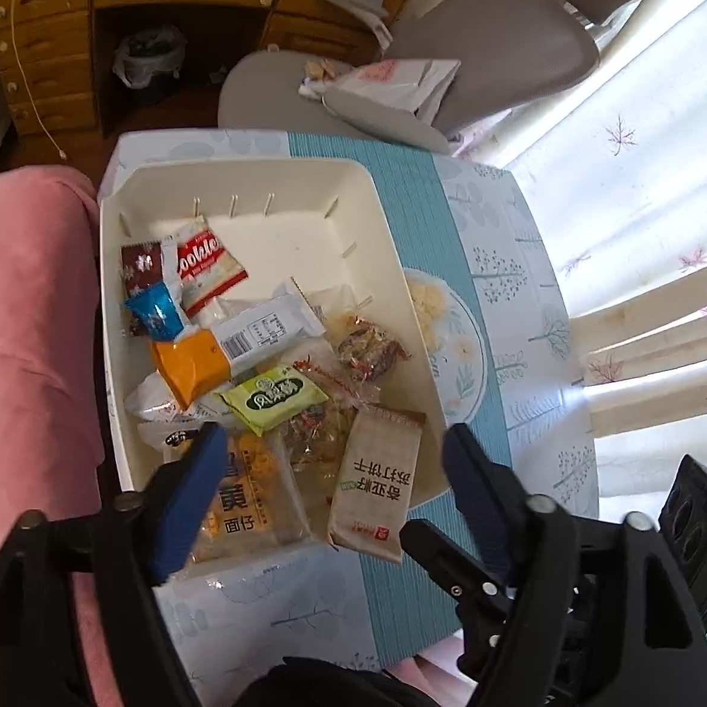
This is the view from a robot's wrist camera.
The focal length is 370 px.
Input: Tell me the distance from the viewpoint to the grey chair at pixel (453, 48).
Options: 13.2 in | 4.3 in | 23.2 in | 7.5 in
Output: 23.2 in
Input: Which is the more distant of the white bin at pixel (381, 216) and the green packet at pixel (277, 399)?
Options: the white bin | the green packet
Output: the white bin
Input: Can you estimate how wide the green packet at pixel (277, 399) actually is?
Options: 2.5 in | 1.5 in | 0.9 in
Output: 1.5 in
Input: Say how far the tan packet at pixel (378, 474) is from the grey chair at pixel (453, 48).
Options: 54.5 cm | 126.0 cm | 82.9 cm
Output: 82.9 cm
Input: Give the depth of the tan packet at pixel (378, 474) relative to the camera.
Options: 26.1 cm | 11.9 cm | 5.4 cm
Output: 26.1 cm
